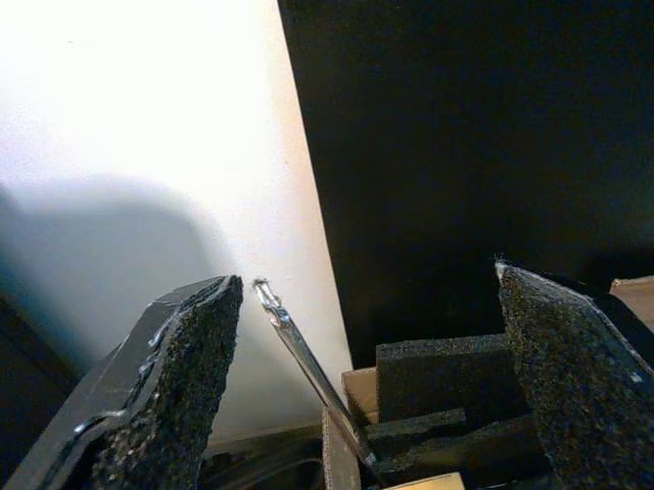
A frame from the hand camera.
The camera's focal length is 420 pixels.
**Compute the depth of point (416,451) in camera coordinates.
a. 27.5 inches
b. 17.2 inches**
b. 17.2 inches

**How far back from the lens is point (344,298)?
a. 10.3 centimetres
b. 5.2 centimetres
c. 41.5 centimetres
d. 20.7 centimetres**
c. 41.5 centimetres

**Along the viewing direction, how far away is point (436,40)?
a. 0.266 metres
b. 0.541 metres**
a. 0.266 metres

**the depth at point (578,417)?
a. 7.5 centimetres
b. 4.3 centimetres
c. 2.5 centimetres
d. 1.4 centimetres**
a. 7.5 centimetres

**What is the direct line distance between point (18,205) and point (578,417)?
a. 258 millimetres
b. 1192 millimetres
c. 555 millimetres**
c. 555 millimetres

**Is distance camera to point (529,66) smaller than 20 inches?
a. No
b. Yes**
b. Yes

